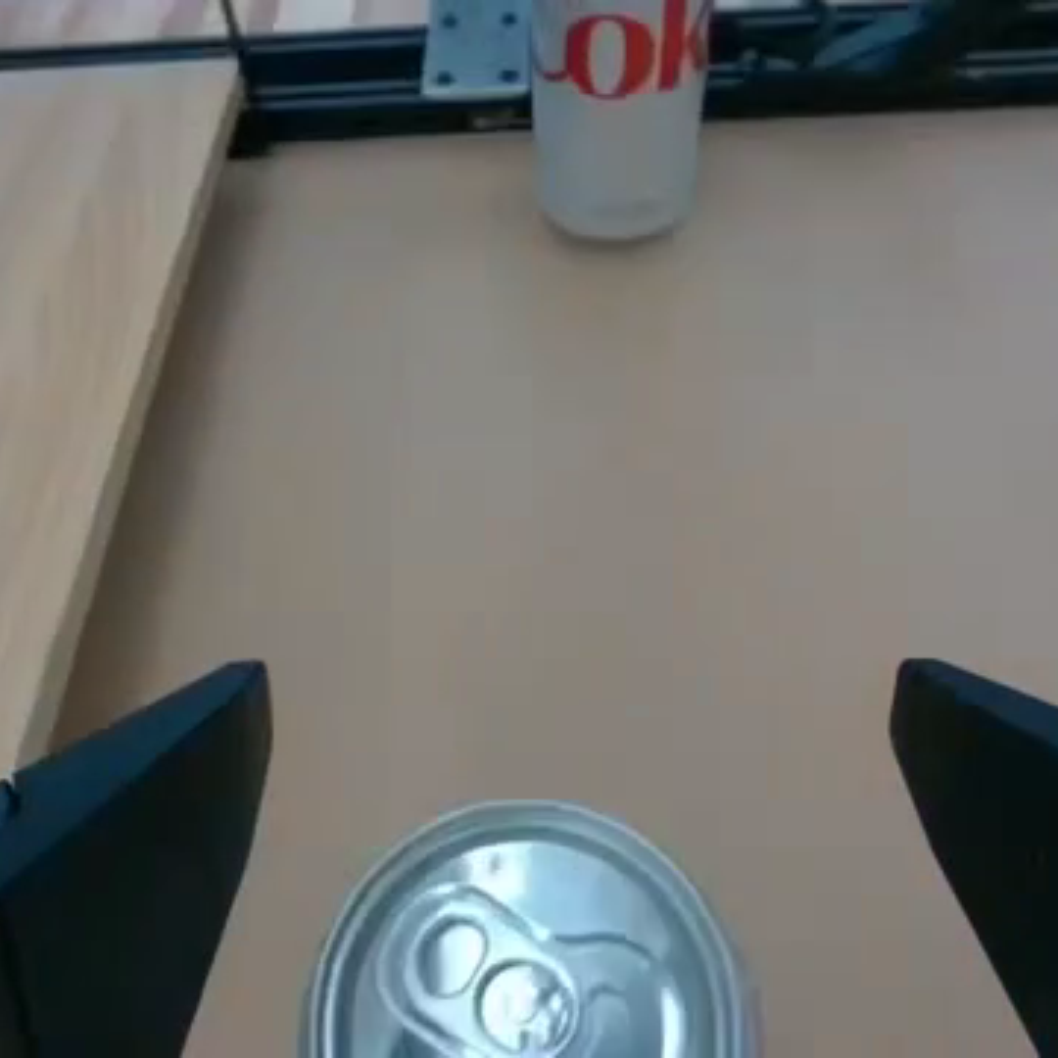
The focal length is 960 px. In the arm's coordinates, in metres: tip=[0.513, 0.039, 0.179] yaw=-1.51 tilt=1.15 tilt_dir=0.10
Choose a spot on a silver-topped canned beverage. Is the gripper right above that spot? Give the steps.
Silver-topped canned beverage: at (530, 956)
Going straight down, the gripper lands at: (587, 876)
Error right in the picture: about -0.009 m
Error up in the picture: about -0.011 m
Picture right, in the arm's axes = (cos(yaw), sin(yaw)) = (cos(-1.51), sin(-1.51)) = (0.061, -0.998)
Picture up, in the arm's axes = (-sin(yaw), cos(yaw)) = (0.998, 0.061)
Move = error right * picture right + error up * picture up = -0.009 * (0.061, -0.998) + (-0.011) * (0.998, 0.061) = (-0.012, 0.008) m
New position = tip + move = (0.513, 0.039) + (-0.012, 0.008) = (0.501, 0.047) m
Distance to move = sqrt((-0.012)^2 + 0.008^2) = 0.014 m
Lined up (within 0.02 m)? 0.014 < 0.02, so yes
